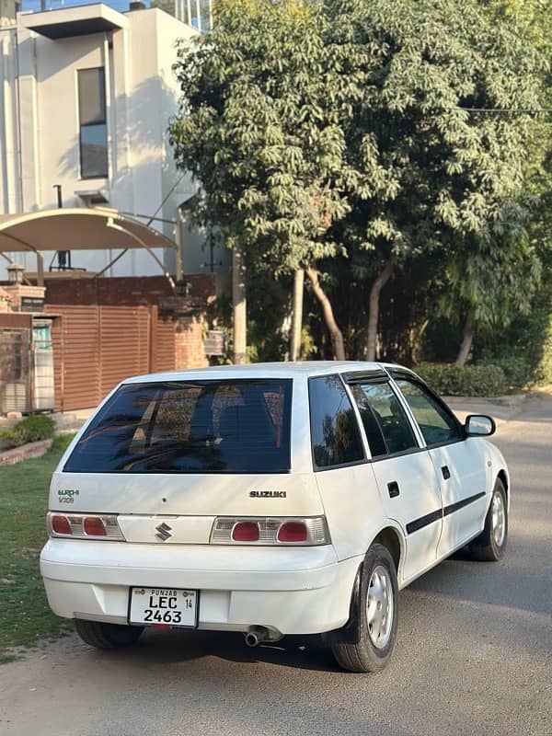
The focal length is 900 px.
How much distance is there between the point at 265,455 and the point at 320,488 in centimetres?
33

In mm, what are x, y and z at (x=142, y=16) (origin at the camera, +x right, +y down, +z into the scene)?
(-3350, -8808, 22469)

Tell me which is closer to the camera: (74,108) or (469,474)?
(469,474)

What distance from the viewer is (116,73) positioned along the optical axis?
74.4ft

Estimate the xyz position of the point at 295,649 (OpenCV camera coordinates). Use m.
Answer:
(0.11, 1.60, 5.11)

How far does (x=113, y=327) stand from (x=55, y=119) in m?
8.12

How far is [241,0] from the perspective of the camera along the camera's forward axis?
19750 millimetres

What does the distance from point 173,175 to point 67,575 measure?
19175 mm

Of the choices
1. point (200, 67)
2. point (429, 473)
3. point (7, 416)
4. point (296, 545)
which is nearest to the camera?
point (296, 545)

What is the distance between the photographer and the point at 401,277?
23969 millimetres

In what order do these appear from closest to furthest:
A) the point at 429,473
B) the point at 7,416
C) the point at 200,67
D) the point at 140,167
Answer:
the point at 429,473 → the point at 7,416 → the point at 200,67 → the point at 140,167

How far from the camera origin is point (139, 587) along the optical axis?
4523 mm

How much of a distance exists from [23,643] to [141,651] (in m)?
0.72

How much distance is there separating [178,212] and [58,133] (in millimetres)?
4180

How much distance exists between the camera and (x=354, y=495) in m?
4.63

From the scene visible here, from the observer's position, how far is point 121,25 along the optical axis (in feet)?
73.3

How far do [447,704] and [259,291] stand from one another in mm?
19023

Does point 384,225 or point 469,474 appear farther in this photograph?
point 384,225

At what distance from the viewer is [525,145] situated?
69.5 ft

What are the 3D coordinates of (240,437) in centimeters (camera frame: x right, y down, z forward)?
(-18, 36, 468)

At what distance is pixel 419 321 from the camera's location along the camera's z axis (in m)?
25.1

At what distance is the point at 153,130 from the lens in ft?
74.2

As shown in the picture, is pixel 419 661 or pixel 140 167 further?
pixel 140 167
